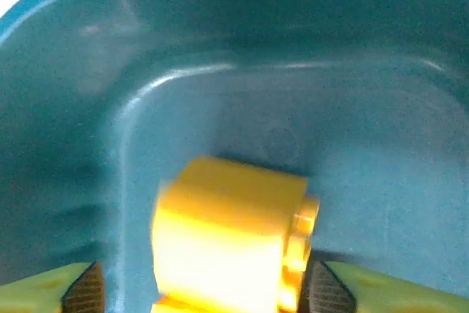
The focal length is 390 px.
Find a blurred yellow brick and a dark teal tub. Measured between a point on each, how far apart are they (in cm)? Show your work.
Blurred yellow brick: pixel (225, 237), depth ~ 11.0 cm
Dark teal tub: pixel (32, 93), depth ~ 11.6 cm
Offset in the image plane ~ 7.0 cm
Depth offset = 11.6 - 11.0 = 0.6 cm
Total distance = sqrt(offset in the image plane**2 + depth offset**2) = sqrt(7.0**2 + 0.6**2) = 7.0 cm
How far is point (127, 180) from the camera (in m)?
0.156
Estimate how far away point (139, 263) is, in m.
0.156
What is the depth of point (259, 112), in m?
0.136
